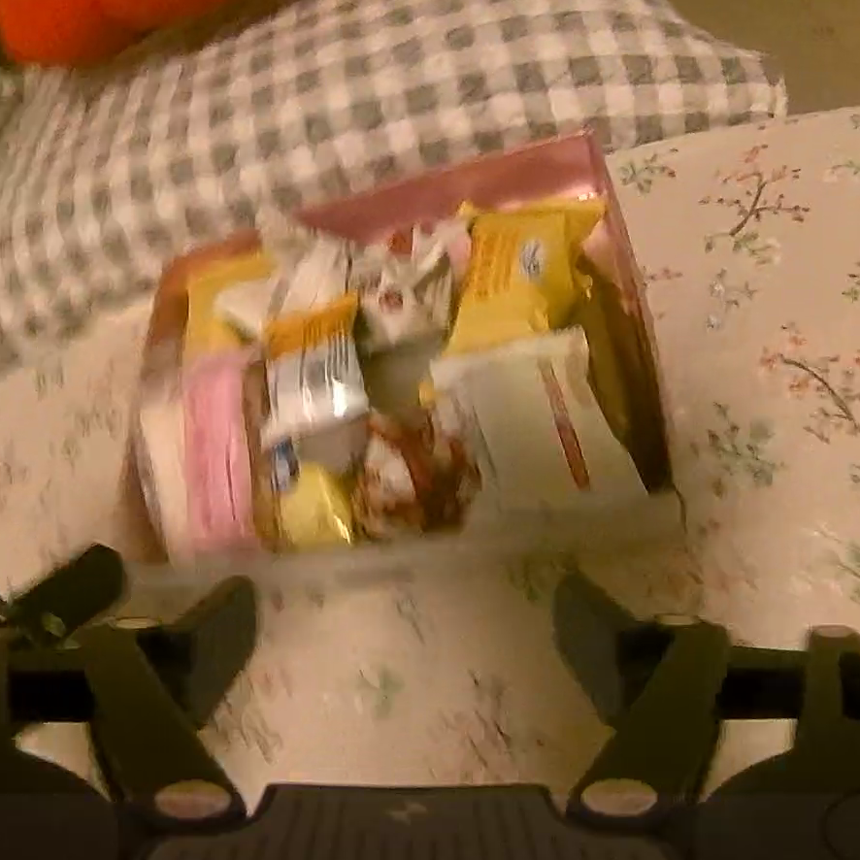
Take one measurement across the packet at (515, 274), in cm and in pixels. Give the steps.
True span ~ 5.0 cm
Endpoints: (469, 265), (580, 288)
Span in the image = sqrt((580 - 469)**2 + (288 - 265)**2) = 113 px
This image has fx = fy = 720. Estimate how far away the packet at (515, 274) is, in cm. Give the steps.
Depth = focal length * true span / span in the image = 720 * 5.0 / 113 = 31.9 cm
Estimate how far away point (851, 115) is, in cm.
33.3
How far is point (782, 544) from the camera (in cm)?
25.4
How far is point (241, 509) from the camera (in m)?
0.295
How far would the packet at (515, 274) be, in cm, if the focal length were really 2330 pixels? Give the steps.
Depth = focal length * true span / span in the image = 2330 * 5.0 / 113 = 103.1 cm
